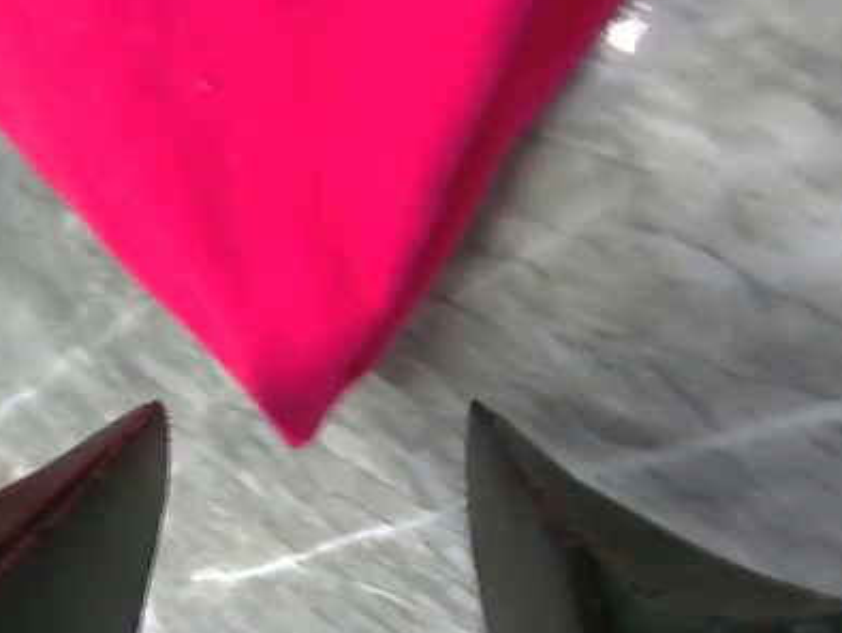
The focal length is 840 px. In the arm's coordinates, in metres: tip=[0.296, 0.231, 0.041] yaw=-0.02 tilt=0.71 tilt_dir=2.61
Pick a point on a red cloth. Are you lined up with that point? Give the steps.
Red cloth: at (268, 35)
Where the gripper would land, going straight down: (360, 388)
Gap right in the picture ≈ -0.016 m
Gap up in the picture ≈ 0.063 m
Picture right, in the arm's axes = (cos(yaw), sin(yaw)) = (cos(-0.02), sin(-0.02)) = (1.000, -0.020)
Picture up, in the arm's axes = (-sin(yaw), cos(yaw)) = (0.020, 1.000)
Move = gap right × picture right + gap up × picture up = -0.016 × (1.000, -0.020) + 0.063 × (0.020, 1.000) = (-0.015, 0.063) m
Goal = tip + move = (0.296, 0.231) + (-0.015, 0.063) = (0.281, 0.294) m
Length of the move = √((-0.015)² + 0.063²) = 0.065 m
Lined up (within 0.02 m)? 0.065 ≥ 0.02, so no
